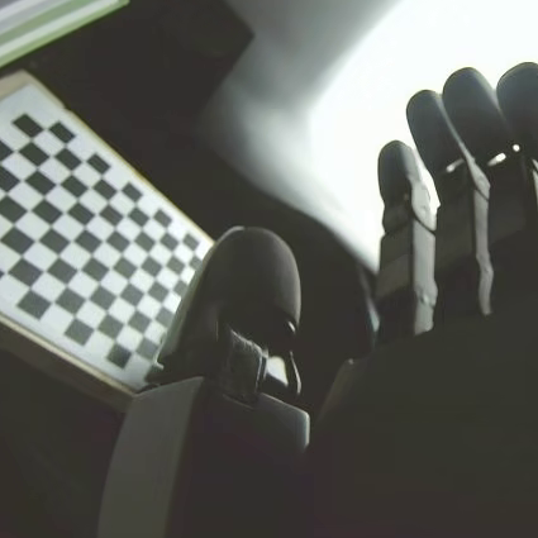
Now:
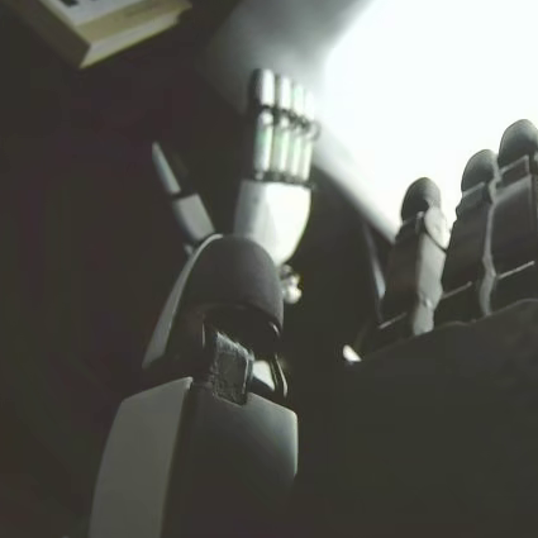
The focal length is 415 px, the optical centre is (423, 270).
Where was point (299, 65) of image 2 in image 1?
[286, 125]
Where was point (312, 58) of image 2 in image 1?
[297, 117]
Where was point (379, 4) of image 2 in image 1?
[353, 65]
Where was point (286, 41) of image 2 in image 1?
[274, 103]
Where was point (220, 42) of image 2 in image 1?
[215, 108]
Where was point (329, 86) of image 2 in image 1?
[315, 140]
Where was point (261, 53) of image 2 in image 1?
[251, 118]
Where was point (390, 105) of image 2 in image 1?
[372, 153]
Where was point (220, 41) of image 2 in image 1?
[215, 107]
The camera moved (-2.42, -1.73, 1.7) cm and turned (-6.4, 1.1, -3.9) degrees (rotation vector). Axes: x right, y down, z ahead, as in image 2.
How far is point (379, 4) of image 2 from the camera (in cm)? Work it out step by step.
Same point in image 1: (353, 65)
Lens distortion: small
Without the rotation = (353, 65) rotated by (6.4, -1.1, 3.9) degrees = (357, -2)
Shift in x = 357 − 379 = -22 px
Pixels from centre = 357 − 423 = -66 px
Depth = (focal length × move right − pixels from centre × move ahead) ÷ shift = (415 × (-2.42) − (-66) × 1.7) ÷ (-22) = (-1004.3 − (-112.2)) ÷ (-22) = -892.1 ÷ (-22) = 40.6 cm
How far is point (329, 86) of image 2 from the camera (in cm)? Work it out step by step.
Same point in image 1: (315, 140)
Lens distortion: small
Without the rotation = (315, 140) rotated by (6.4, -1.1, 3.9) degrees = (313, 78)
Shift in x = 313 − 329 = -16 px
Pixels from centre = 313 − 423 = -110 px
Depth = (focal length × move right − pixels from centre × move ahead) ÷ shift = (415 × (-2.42) − (-110) × 1.7) ÷ (-16) = (-1004.3 − (-187)) ÷ (-16) = -817.3 ÷ (-16) = 51.1 cm
